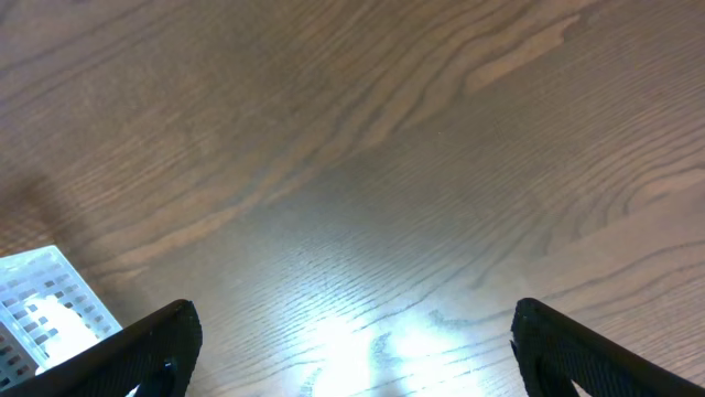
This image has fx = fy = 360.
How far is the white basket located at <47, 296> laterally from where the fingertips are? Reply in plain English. For the fingers to line up with the white basket, the hand should shift 11.1 inches left.
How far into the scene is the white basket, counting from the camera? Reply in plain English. The camera sees the white basket at a depth of 13.0 inches.
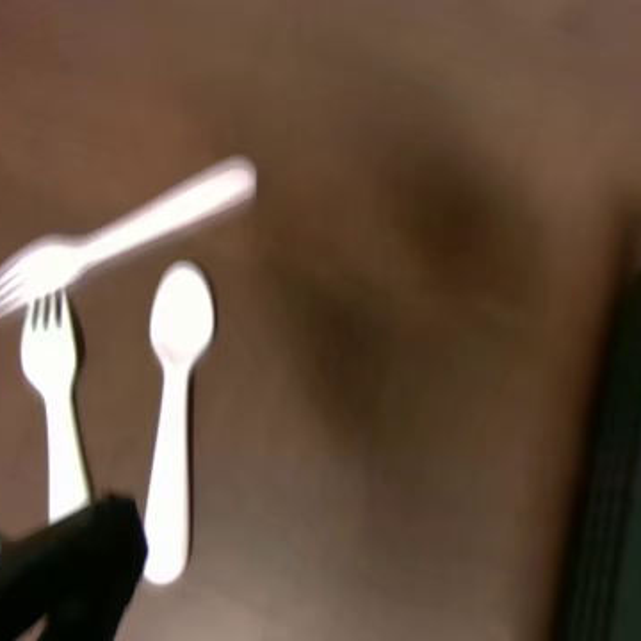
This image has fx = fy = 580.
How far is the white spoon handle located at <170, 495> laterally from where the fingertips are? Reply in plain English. For the fingers to line up with the white spoon handle located at <170, 495>, the hand should shift 4.8 inches left.
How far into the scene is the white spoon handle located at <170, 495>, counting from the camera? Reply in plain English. The camera sees the white spoon handle located at <170, 495> at a depth of 11.7 inches.
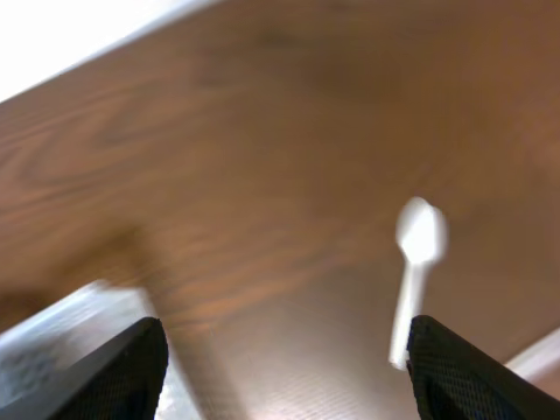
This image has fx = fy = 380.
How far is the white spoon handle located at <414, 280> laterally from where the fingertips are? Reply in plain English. For the fingers to line up with the white spoon handle located at <414, 280>, the hand should shift 5.3 inches right.
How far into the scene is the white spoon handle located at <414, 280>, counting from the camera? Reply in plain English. The camera sees the white spoon handle located at <414, 280> at a depth of 15.1 inches.
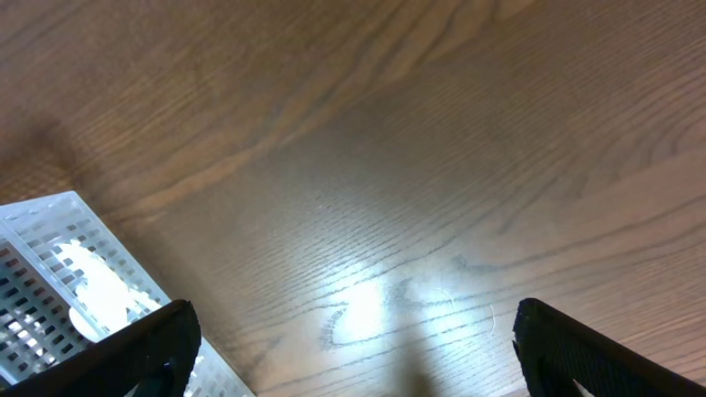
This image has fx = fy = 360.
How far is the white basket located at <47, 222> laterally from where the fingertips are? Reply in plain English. For the fingers to line up with the white basket, the hand should shift 10.9 inches left.
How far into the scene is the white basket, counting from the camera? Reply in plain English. The camera sees the white basket at a depth of 12.7 inches.
